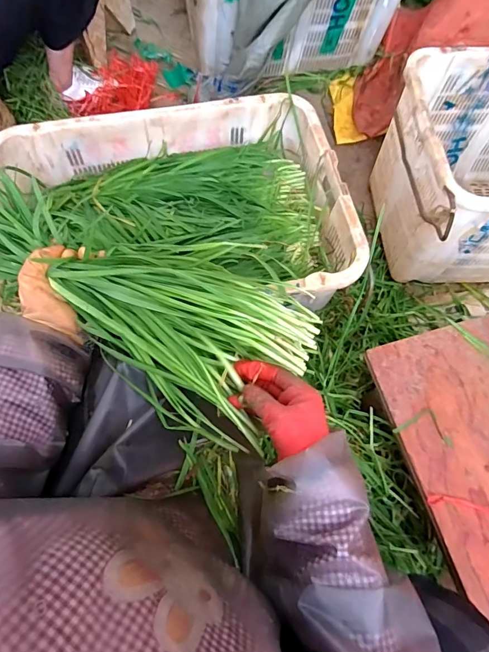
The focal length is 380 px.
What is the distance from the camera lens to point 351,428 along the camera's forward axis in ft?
2.157

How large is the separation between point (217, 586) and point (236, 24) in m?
1.373

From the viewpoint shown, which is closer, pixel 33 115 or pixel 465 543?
pixel 465 543

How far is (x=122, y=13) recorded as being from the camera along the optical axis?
128.8 cm

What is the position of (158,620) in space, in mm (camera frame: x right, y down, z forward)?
(-57, 194, 236)

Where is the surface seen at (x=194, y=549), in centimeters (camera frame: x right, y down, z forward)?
(-5.0, 21.9, 35.7)

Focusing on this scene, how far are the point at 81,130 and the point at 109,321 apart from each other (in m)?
0.584

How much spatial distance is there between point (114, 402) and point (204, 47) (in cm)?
122.5

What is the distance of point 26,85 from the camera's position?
1121mm

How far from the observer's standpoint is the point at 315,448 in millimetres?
331

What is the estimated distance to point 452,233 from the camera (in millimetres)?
889

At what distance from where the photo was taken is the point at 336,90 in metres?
1.375

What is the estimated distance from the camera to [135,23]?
1393 mm

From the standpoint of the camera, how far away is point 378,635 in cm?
30.2

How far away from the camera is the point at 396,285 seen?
1.105 meters

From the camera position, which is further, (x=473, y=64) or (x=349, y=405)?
(x=473, y=64)

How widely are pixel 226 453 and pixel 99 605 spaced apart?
27.5 centimetres

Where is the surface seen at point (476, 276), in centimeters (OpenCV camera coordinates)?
(62.6, -12.9, 108.3)

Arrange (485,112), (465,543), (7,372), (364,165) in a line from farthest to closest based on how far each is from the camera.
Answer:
(364,165) > (485,112) > (465,543) > (7,372)

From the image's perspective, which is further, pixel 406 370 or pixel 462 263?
pixel 462 263

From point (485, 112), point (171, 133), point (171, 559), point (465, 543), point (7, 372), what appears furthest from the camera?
point (485, 112)

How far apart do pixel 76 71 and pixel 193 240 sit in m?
0.857

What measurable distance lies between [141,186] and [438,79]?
0.815 meters
